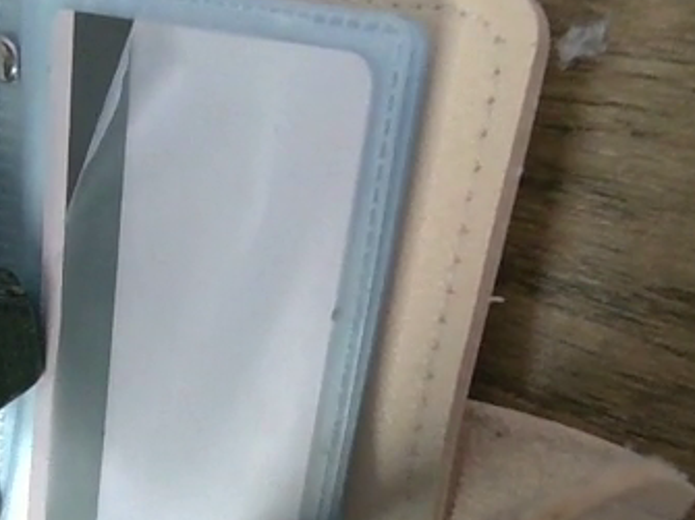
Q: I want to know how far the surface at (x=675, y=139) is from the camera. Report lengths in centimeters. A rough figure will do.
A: Around 8 cm.
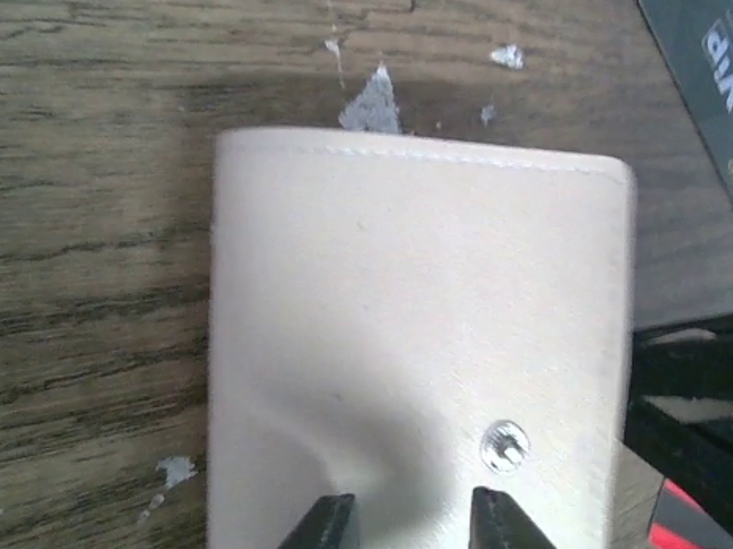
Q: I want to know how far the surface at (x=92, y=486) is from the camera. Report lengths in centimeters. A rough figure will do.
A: Around 10 cm.
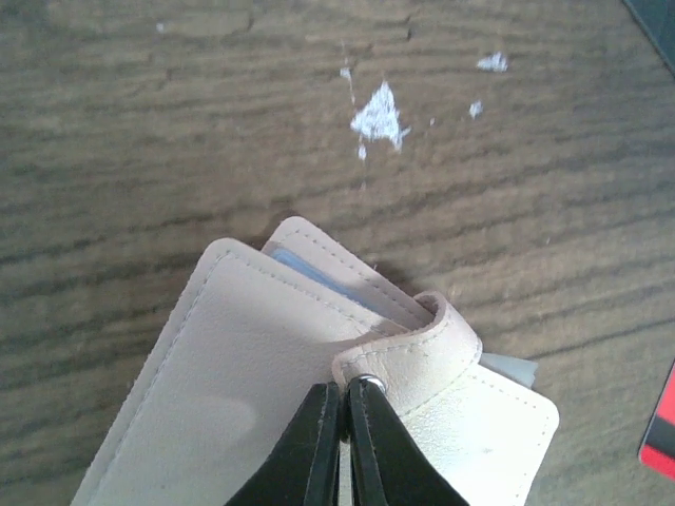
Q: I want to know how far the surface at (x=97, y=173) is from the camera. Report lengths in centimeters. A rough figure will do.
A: Around 10 cm.
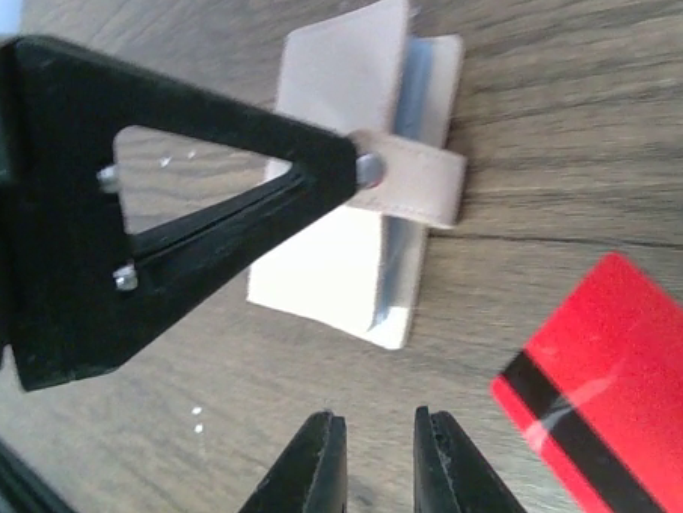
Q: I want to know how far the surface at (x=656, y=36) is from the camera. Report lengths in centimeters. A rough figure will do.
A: Around 14 cm.
